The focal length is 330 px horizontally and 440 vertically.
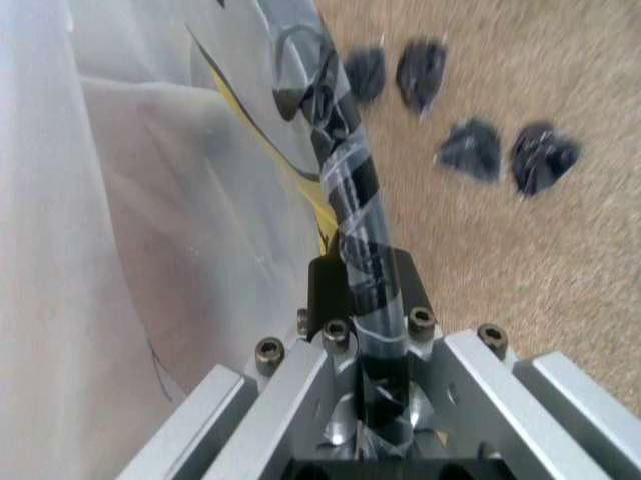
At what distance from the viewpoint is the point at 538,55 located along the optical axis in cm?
32.2

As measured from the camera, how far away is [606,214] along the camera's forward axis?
12.01 inches

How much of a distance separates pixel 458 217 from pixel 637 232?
15.8 cm

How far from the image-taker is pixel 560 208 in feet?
1.028

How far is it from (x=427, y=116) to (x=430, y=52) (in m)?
0.052

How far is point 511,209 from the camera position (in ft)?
1.056

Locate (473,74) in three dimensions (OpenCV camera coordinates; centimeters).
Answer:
(16.1, -13.1, 33.4)

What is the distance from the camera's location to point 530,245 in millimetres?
317

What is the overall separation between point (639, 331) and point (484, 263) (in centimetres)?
14.0

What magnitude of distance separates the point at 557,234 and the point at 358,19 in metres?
0.266

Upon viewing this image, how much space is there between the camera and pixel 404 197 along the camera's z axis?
0.343 metres

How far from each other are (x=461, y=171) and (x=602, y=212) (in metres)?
0.131

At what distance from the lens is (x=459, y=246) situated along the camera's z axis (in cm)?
33.0

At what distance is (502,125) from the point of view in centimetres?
32.7

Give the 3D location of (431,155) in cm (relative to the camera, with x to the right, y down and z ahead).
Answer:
(11.9, -6.9, 34.0)

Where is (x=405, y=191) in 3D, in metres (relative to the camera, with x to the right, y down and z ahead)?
(0.093, -0.041, 0.343)

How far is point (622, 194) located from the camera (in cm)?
30.3

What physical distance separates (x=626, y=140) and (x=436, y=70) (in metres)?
0.183
